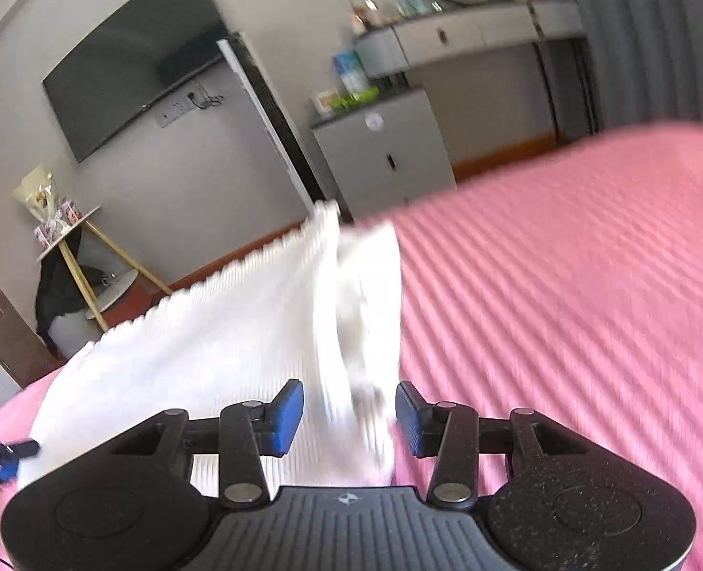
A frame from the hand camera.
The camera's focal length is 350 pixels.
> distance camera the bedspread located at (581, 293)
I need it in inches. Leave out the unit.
7.4
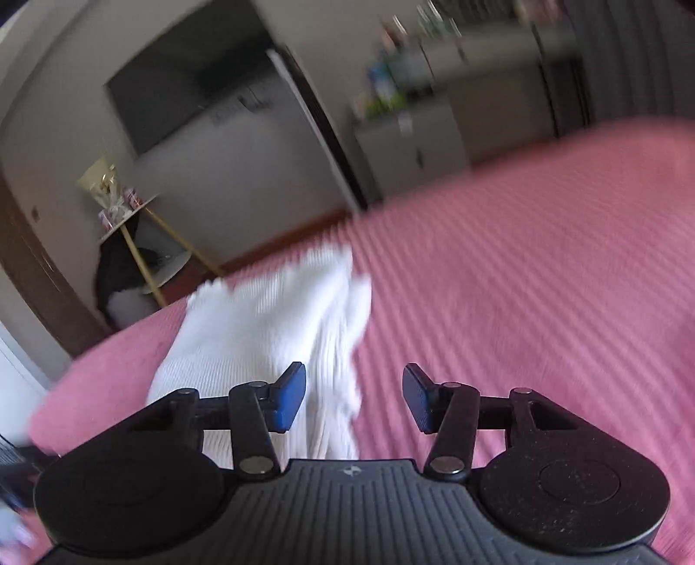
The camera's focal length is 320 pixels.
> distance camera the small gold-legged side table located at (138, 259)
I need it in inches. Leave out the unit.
57.3
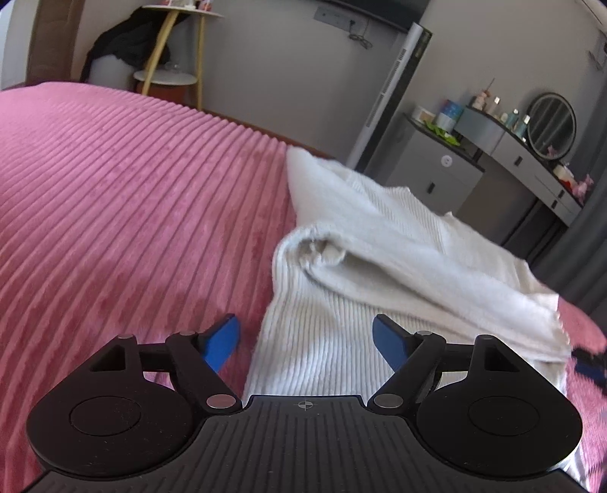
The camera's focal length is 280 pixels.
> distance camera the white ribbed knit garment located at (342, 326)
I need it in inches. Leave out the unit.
7.4
